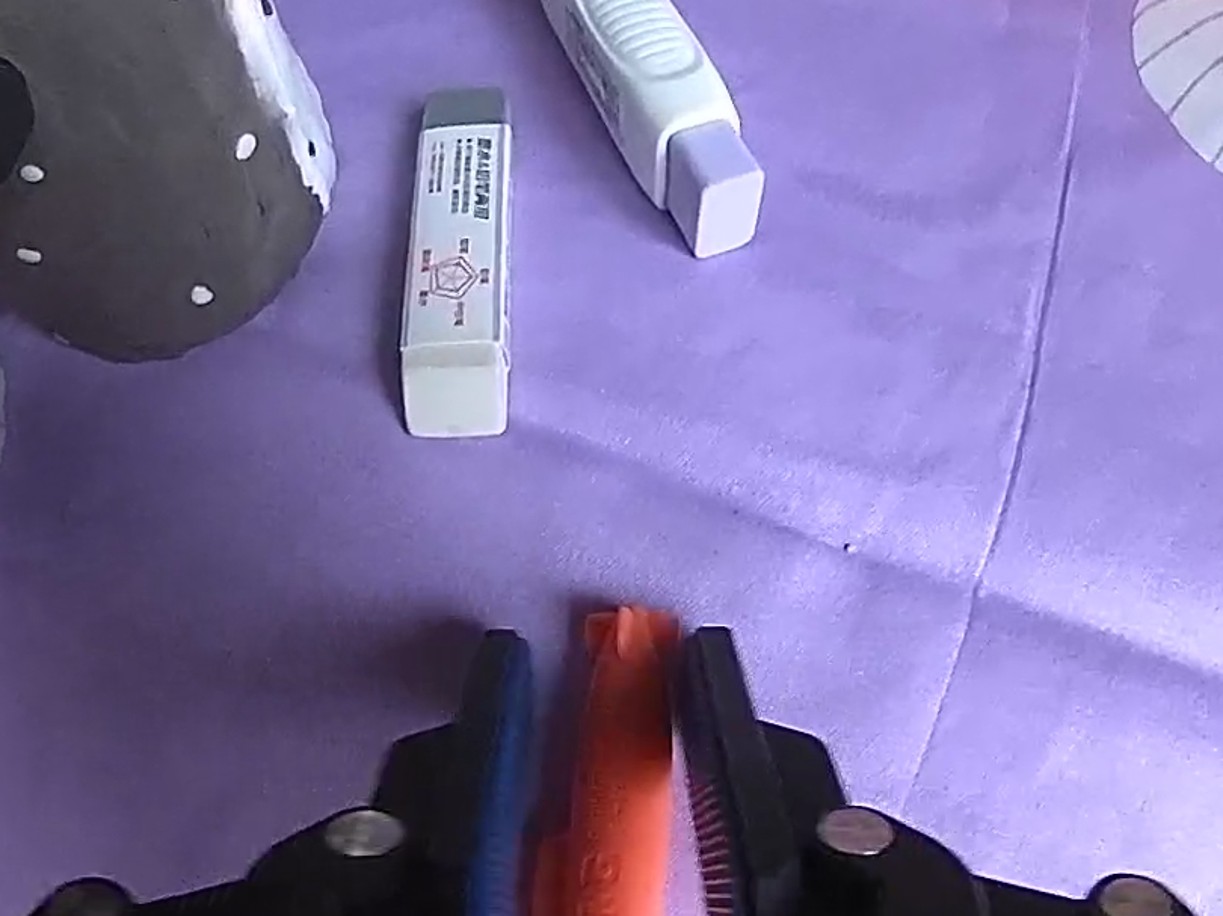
Comparing the white eraser seen at (455, 307) and the slim orange pen, the more distant object is the white eraser.
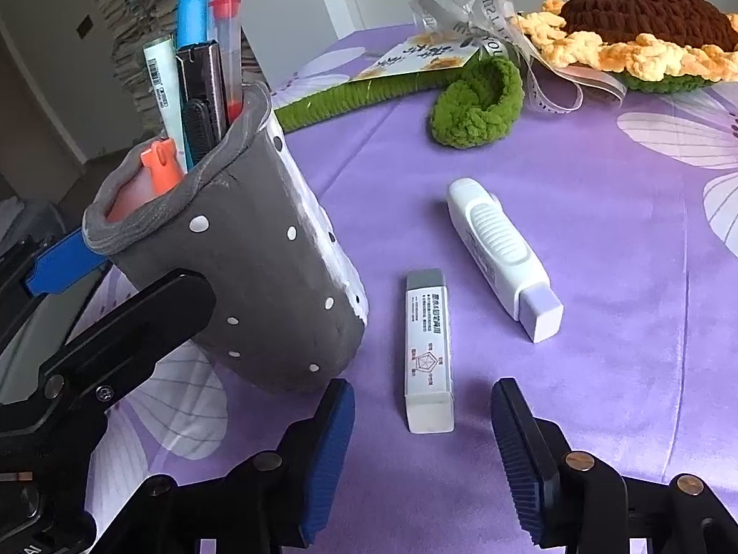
Comparing the white slide eraser seen at (427, 314) and the green crocheted leaf seen at (475, 110), the more distant object is the green crocheted leaf.
